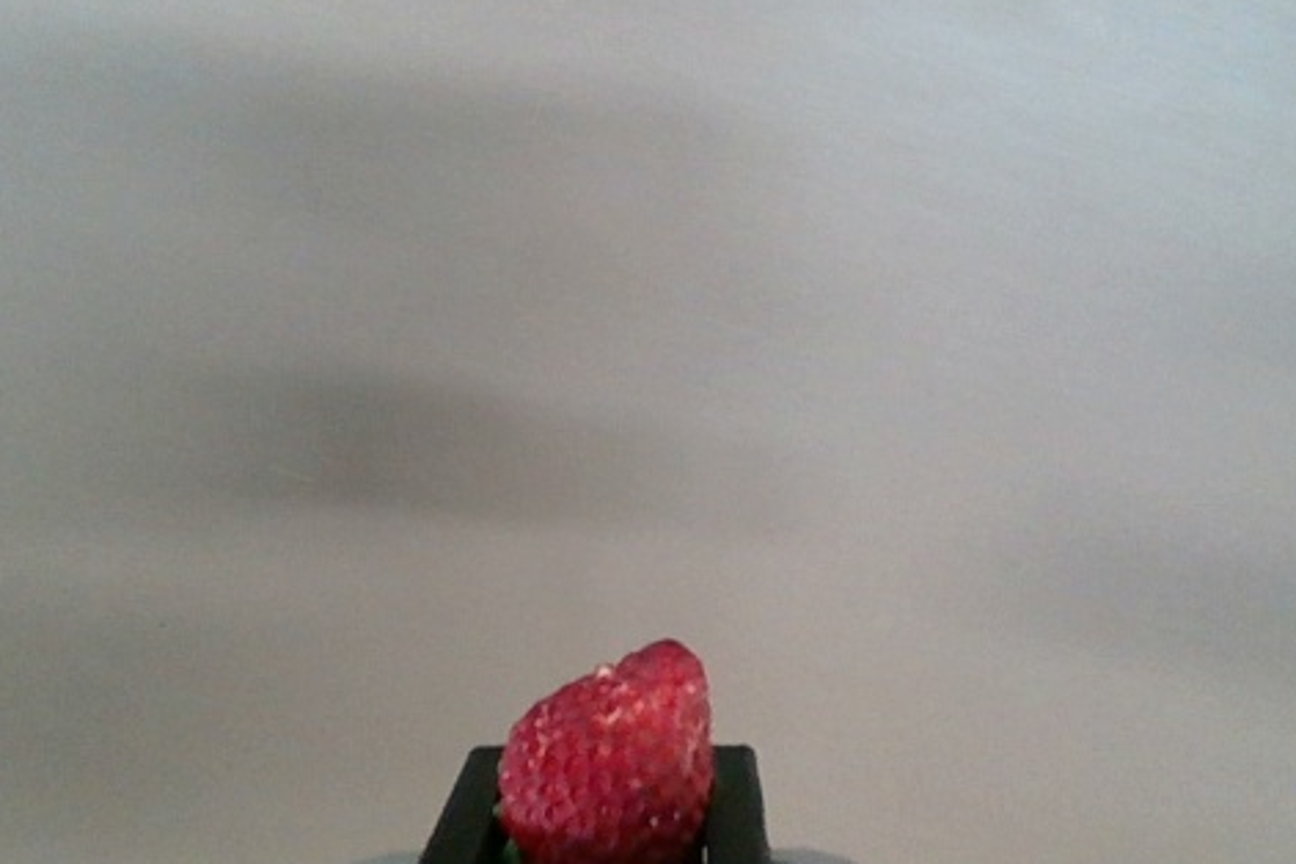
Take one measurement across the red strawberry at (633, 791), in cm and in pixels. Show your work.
True span ≈ 2.7 cm
Edges: (502, 791), (711, 791)
Apparent span = 711 - 502 = 209 px
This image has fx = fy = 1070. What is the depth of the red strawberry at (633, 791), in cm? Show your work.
Distance = focal length · true span / apparent span = 1070 · 2.7 / 209 = 13.8 cm
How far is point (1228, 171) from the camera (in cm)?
28.4
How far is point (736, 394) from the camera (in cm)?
30.8
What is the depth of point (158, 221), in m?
0.298
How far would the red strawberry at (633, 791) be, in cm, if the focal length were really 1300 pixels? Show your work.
Distance = focal length · true span / apparent span = 1300 · 2.7 / 209 = 16.8 cm
